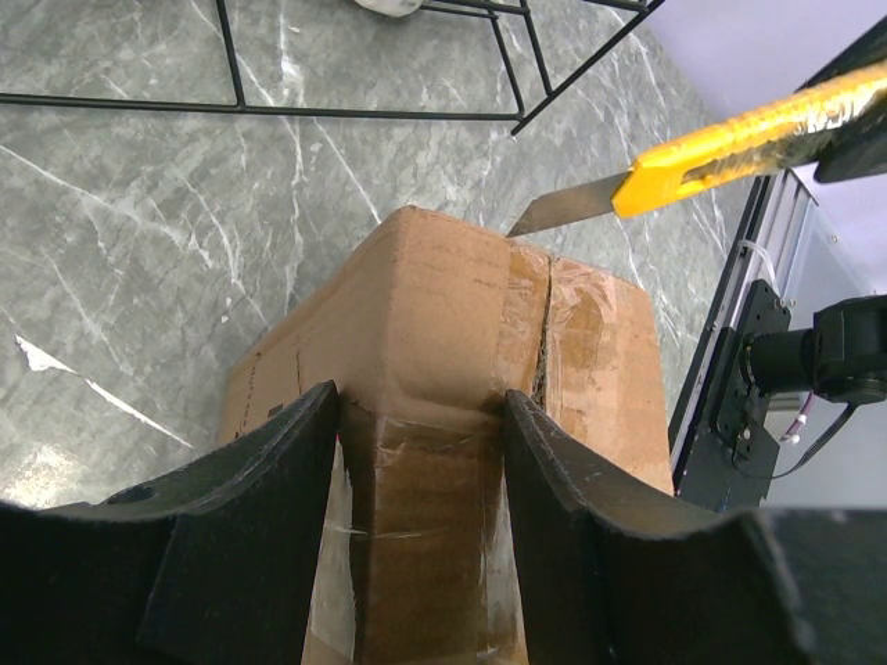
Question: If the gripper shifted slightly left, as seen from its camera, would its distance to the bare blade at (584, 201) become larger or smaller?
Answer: larger

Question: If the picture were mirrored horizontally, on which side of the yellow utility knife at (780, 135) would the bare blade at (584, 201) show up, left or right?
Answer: right

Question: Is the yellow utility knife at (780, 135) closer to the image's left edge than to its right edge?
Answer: no

